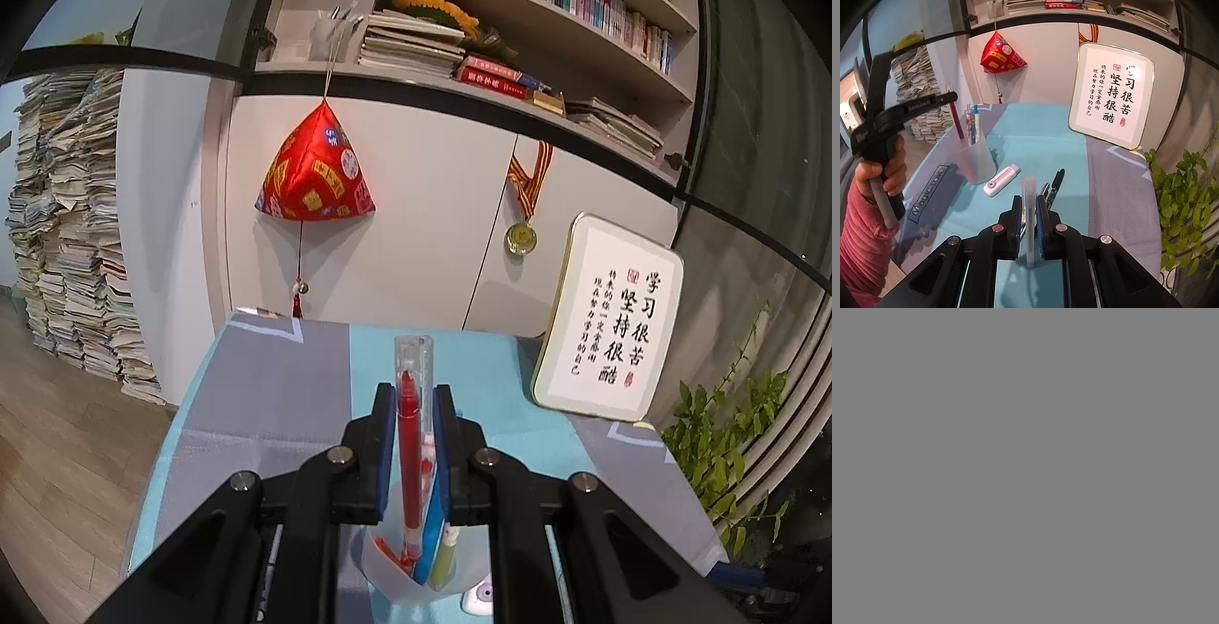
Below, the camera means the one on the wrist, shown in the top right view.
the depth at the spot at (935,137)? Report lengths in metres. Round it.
1.24m
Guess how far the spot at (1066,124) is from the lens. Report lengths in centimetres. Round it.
38cm
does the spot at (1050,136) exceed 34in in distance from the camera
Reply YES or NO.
NO
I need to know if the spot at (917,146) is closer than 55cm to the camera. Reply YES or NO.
NO
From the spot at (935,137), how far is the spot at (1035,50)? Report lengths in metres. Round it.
1.25m
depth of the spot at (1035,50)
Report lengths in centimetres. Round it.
49cm
